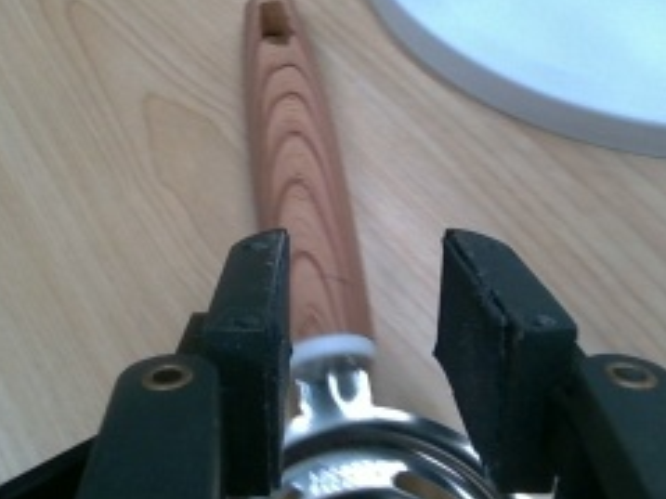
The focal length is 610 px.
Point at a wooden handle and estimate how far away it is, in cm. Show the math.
Pixel: (299, 188)
Opposite edges: (255, 176), (338, 161)
Apparent size = √((338 - 255)² + (176 - 161)²) = 84 px
Real size ≈ 2.2 cm
Distance from the camera = focal length · real size / apparent size = 610 · 2.2 / 84 = 16.0 cm
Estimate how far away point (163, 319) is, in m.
0.151
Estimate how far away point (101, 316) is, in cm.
15.3
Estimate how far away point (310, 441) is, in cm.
12.1
